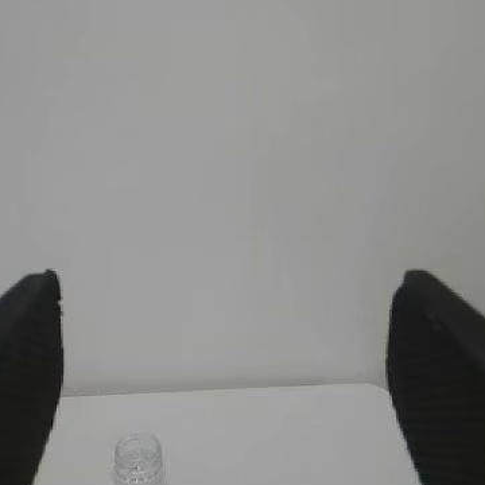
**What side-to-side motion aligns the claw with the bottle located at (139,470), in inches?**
1.8in left

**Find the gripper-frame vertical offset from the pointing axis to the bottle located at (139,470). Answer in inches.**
10.2in down

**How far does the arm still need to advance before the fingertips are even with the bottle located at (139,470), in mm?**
around 183mm

